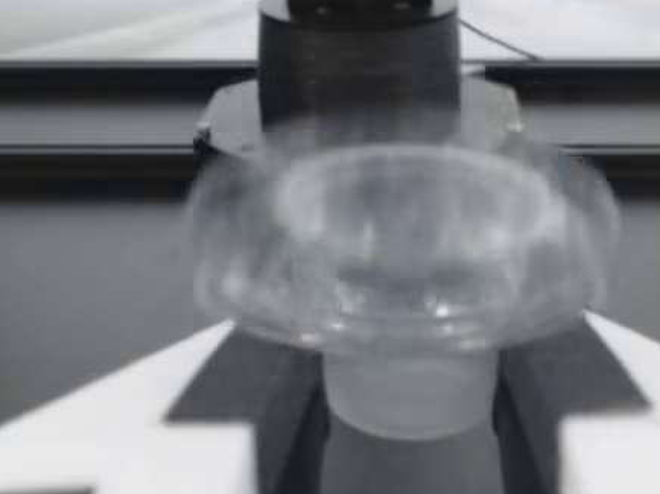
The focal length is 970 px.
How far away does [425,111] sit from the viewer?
558 millimetres

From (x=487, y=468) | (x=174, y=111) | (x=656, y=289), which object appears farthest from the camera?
(x=174, y=111)

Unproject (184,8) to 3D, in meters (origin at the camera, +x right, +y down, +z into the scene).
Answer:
(-0.134, -0.222, 0.917)

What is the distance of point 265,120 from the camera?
588 mm

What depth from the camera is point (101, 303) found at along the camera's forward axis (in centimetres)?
47.4

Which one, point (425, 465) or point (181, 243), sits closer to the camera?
point (425, 465)

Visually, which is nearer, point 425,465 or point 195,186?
point 425,465

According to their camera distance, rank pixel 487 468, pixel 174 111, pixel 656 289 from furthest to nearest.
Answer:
pixel 174 111
pixel 656 289
pixel 487 468

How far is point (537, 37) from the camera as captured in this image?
0.836 meters

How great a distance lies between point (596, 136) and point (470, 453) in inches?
12.90

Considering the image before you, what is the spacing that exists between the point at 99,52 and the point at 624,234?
1.765 ft

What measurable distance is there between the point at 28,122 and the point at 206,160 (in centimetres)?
17.6

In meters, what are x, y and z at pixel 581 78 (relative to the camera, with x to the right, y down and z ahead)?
(0.187, -0.126, 0.711)

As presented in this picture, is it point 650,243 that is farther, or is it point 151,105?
point 151,105

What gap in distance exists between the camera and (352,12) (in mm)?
560

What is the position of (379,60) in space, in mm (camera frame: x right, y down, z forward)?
(27, -103, 535)

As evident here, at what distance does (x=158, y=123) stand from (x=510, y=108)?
24.0cm

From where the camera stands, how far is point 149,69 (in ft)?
2.445

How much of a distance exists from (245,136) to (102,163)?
88mm

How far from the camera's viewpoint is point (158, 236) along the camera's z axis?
0.530 meters

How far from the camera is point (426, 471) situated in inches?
13.94

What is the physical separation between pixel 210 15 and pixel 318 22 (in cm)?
39.7

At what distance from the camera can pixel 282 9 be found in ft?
1.885
